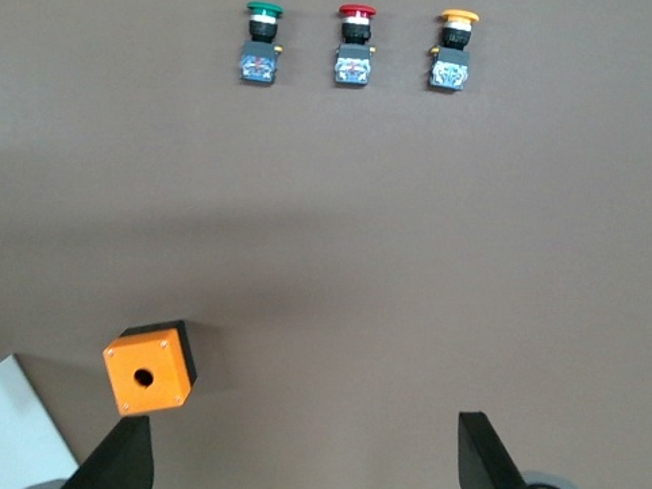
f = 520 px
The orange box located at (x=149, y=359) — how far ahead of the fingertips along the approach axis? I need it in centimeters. About 38.8 cm.
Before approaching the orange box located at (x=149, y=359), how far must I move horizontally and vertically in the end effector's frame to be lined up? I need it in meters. 0.191 m to the left, then 0.123 m down.
